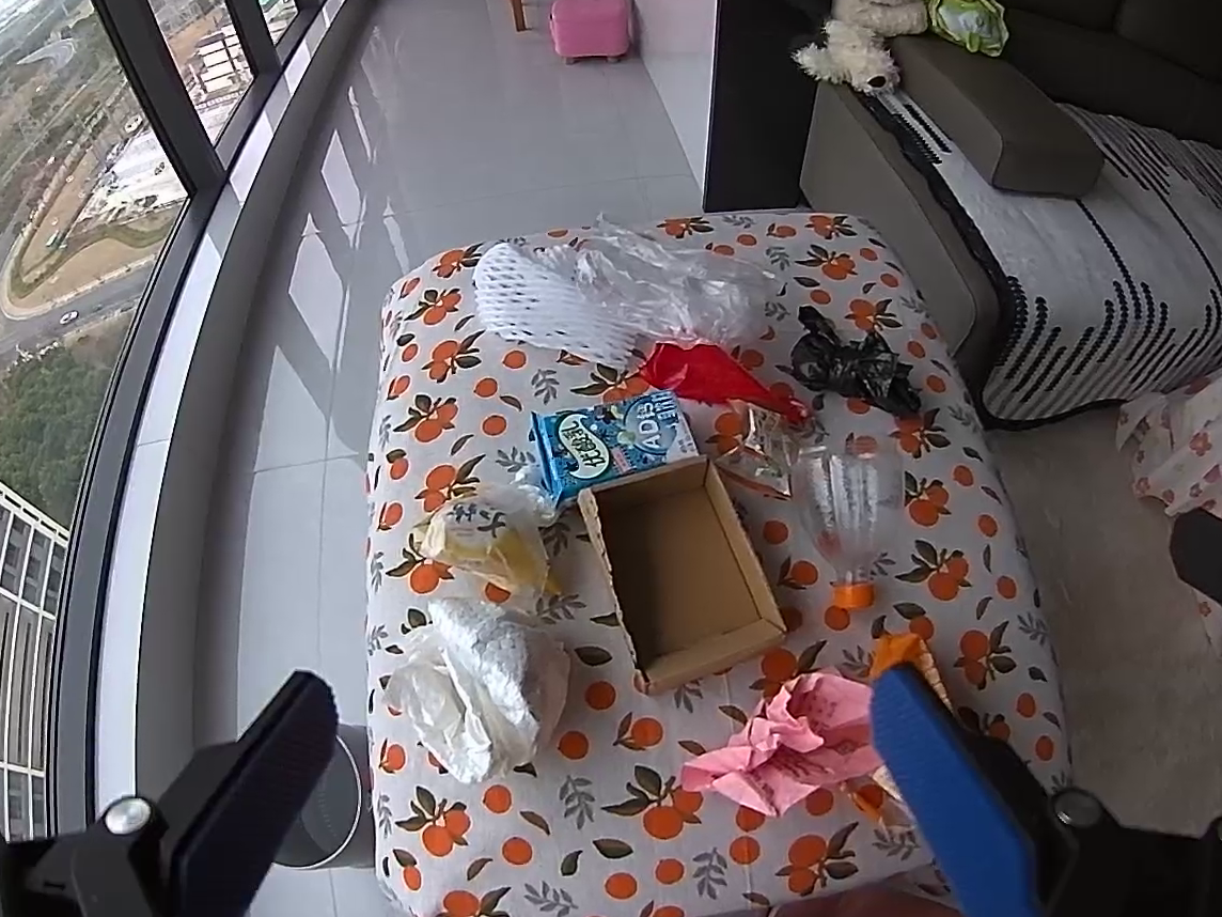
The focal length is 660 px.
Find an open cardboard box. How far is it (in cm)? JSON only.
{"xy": [687, 585], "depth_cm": 46.3}
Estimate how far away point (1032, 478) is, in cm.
114.6
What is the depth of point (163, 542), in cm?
104.9
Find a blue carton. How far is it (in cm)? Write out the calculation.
Position in the image: (612, 440)
Opposite edges: (539, 464), (680, 409)
Span in pixels = √((680 - 539)² + (464 - 409)²) = 151 px
Physical span ≈ 11.3 cm
Depth = focal length × physical span / span in pixels = 660 × 11.3 / 151 = 49.4 cm
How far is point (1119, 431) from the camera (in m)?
1.17
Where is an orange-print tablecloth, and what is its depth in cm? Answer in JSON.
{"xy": [495, 804], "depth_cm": 40.6}
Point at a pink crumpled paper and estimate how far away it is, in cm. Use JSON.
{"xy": [788, 740], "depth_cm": 34.6}
